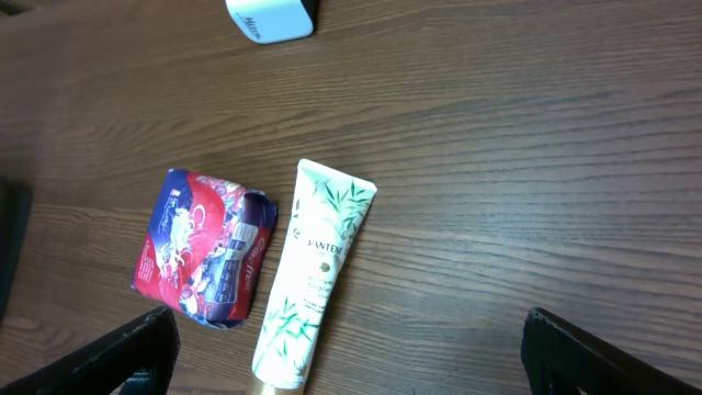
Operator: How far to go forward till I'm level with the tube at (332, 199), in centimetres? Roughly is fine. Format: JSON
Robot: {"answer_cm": 20}
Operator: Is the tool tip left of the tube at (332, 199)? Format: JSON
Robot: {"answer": false}
